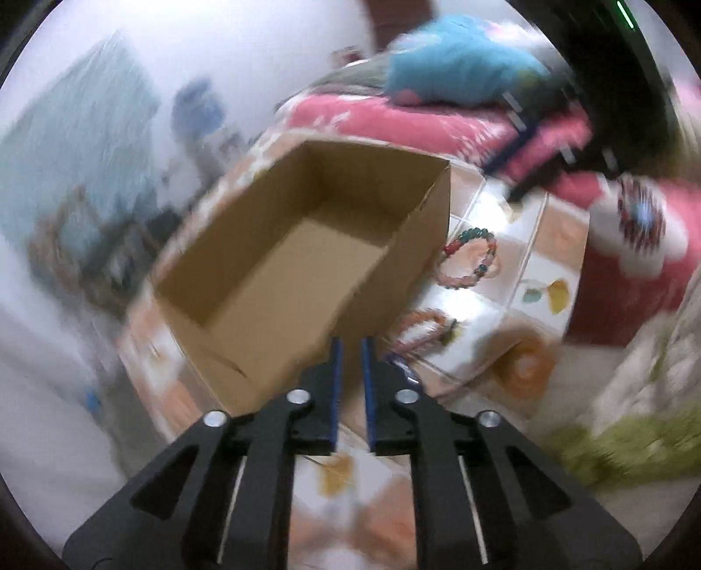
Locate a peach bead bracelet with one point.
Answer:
(423, 325)

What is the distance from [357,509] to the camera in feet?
0.601

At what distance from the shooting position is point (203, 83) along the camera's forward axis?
1130mm

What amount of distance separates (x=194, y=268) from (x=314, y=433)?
0.997 feet

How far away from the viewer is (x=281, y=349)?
0.977ft

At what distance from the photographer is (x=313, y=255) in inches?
14.38

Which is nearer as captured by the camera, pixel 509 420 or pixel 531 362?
pixel 509 420

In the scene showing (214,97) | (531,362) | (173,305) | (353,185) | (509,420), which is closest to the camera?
(509,420)

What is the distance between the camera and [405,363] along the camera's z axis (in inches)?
10.18

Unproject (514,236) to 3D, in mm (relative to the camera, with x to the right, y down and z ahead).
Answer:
(210, -56, 302)

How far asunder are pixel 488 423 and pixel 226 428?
0.077 metres

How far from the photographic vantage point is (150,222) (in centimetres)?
126.0

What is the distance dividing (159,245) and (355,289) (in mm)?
1341

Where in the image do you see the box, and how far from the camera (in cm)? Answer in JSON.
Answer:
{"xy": [281, 272], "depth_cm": 36.2}

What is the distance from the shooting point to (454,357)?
0.248m

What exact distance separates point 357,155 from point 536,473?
0.341 meters

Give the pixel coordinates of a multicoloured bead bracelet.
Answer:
[471, 259]

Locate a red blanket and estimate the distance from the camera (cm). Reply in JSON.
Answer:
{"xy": [394, 121], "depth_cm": 50.0}

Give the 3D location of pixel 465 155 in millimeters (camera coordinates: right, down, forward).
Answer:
(203, -226, 421)

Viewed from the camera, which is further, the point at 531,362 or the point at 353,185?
the point at 353,185

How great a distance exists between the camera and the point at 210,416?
6.7 cm
